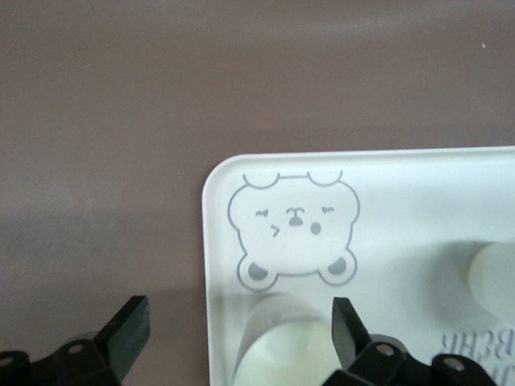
Does a rightward nudge carry the cup toward the centre or away from the centre of the image?
=> away from the centre
If the cup were moved to the opposite side of the gripper, would it then be to the left of the gripper from the camera's view?
=> yes
